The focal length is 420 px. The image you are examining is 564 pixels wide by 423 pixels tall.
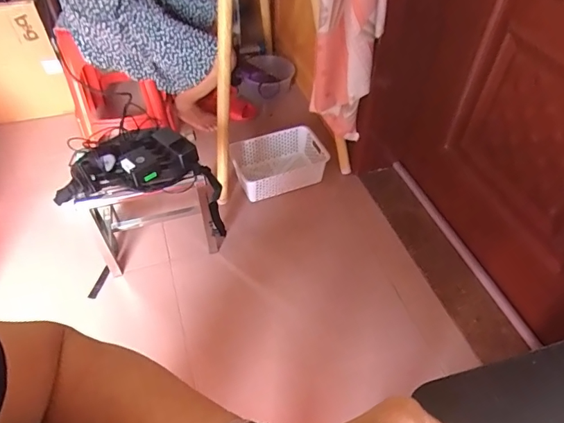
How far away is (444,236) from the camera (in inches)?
52.30

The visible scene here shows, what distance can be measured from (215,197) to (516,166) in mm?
780

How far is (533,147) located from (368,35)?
1.570 ft

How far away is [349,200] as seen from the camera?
1416mm

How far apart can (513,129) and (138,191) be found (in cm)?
93.7

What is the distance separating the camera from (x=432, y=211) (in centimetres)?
137.4

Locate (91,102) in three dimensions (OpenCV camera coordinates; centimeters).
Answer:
(-77.4, -44.1, 170.3)

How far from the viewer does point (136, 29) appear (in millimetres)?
1246

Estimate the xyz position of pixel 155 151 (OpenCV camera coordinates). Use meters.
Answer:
(-0.337, -0.159, 1.114)

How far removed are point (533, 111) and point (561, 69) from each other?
128mm

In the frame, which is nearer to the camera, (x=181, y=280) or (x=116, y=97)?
(x=181, y=280)

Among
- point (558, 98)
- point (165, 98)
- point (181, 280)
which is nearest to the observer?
point (558, 98)

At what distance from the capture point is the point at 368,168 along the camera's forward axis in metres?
1.50

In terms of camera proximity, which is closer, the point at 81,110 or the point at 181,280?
the point at 181,280

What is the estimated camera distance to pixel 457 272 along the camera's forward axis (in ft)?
4.08

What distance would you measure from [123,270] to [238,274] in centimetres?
34.2

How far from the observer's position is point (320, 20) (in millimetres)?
1080

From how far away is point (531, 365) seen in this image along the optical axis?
31.7cm

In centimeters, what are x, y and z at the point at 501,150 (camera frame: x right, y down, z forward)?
(57.4, -16.0, 109.6)

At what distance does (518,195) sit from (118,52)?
1.25 metres

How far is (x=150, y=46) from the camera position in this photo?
128.1cm

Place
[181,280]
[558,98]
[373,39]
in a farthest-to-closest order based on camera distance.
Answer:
[181,280], [373,39], [558,98]

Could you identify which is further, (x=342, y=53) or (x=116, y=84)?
(x=116, y=84)
